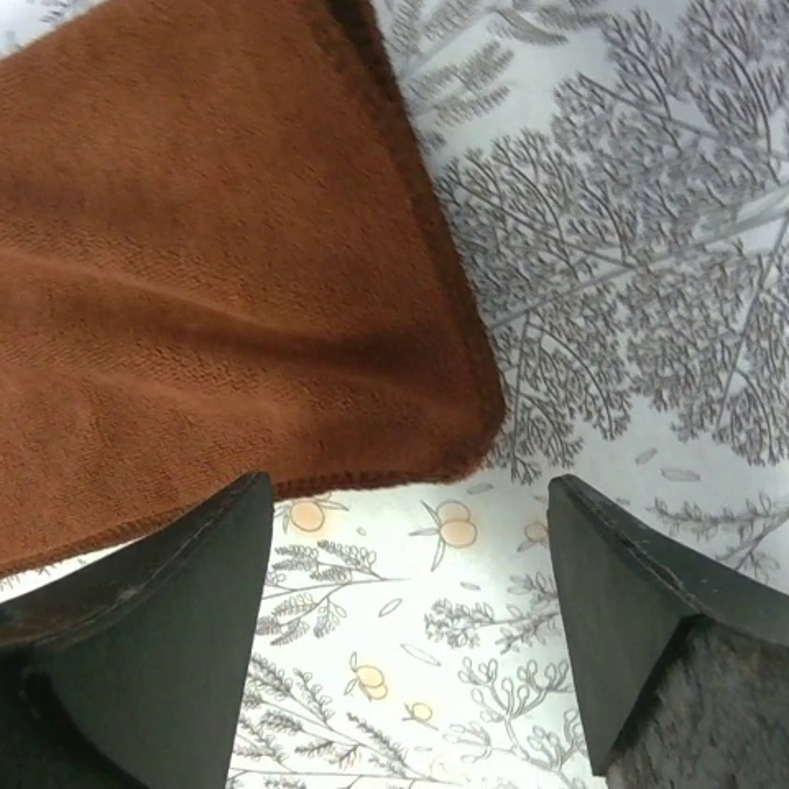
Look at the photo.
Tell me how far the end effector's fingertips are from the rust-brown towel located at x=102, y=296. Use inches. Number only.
5
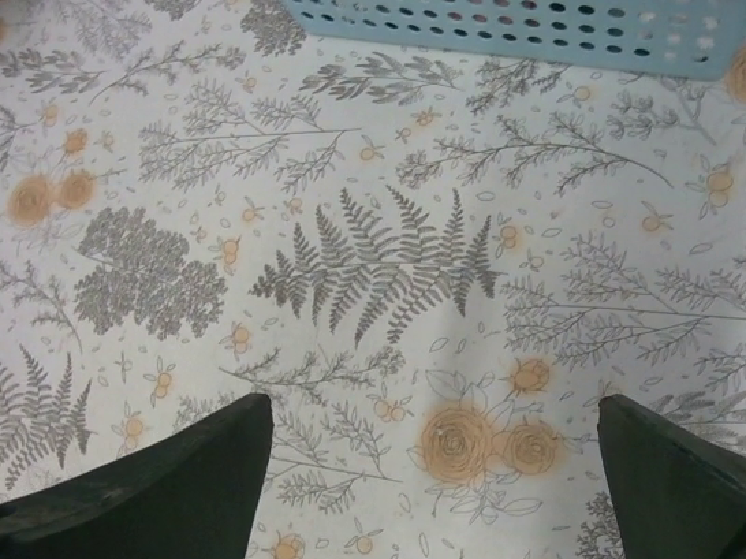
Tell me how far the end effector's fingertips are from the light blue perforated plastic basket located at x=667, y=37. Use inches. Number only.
10
